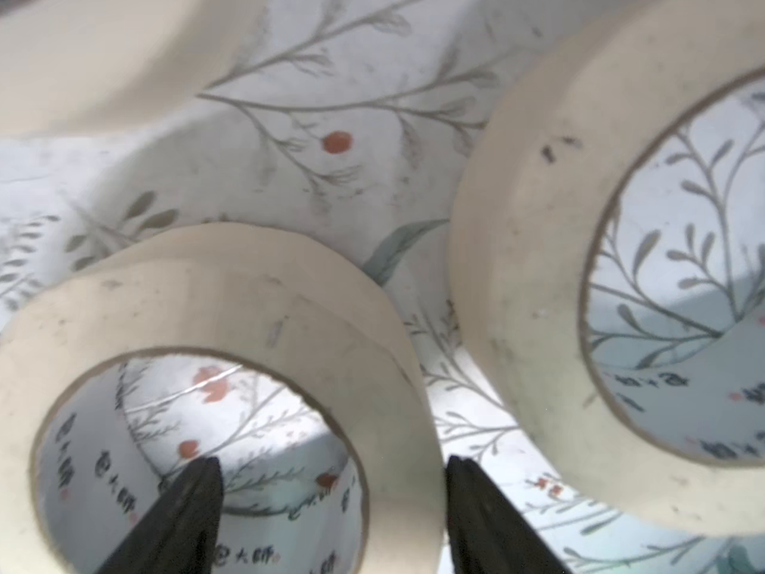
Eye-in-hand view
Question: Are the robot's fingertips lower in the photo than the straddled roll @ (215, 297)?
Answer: yes

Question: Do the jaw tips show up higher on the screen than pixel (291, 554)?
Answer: yes

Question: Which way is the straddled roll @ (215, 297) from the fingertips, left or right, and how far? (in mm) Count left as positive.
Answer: 25

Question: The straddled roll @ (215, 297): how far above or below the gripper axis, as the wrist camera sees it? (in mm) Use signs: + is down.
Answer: -43

